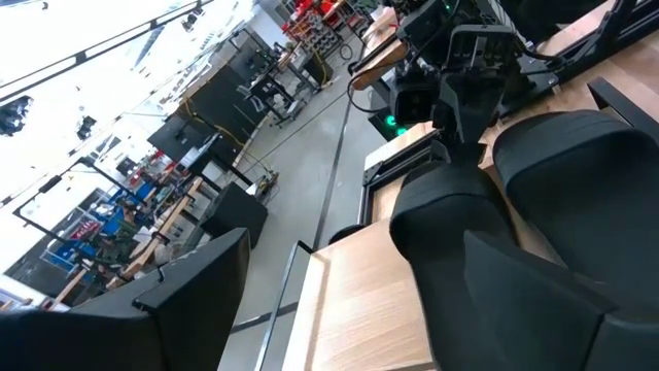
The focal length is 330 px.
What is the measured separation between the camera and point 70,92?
3877 millimetres

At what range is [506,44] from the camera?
13.40 inches

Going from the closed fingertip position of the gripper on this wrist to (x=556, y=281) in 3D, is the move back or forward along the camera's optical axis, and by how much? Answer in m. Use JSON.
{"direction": "back", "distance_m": 0.039}

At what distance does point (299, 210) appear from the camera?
3.31m

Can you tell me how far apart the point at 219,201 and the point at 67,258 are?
1.74 m

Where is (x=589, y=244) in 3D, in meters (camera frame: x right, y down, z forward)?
(0.168, 0.037, 0.215)

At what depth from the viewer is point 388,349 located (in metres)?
0.31

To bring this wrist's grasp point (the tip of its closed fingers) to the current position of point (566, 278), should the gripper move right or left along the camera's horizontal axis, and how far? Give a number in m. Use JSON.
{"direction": "right", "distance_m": 0.041}

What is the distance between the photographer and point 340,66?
581.3 cm

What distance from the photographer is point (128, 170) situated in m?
4.05

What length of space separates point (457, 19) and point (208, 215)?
3.44m

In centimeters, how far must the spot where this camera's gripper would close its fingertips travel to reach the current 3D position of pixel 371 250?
32.1

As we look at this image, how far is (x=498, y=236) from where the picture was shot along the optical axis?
0.27 m

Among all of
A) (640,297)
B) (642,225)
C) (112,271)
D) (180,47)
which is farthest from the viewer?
(180,47)

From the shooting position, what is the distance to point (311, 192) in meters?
3.38

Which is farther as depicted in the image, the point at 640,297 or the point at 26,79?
the point at 26,79

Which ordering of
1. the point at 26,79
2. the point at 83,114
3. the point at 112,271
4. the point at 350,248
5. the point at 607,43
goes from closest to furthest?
the point at 350,248, the point at 607,43, the point at 26,79, the point at 112,271, the point at 83,114

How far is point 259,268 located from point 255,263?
0.519 feet

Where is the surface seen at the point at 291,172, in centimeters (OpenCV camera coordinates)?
(-50.5, -20.0, 426.0)

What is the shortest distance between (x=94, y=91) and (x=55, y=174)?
1.12m

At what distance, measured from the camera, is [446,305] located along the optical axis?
0.27 meters

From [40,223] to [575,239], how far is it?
4556mm

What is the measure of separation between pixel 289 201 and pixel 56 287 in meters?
2.58

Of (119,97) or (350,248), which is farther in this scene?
(119,97)

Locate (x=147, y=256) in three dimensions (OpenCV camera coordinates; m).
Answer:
(-1.701, 0.627, 3.064)

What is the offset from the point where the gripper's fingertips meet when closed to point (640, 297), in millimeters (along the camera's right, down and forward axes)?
(157, 40, 68)

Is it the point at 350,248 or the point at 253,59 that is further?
the point at 253,59
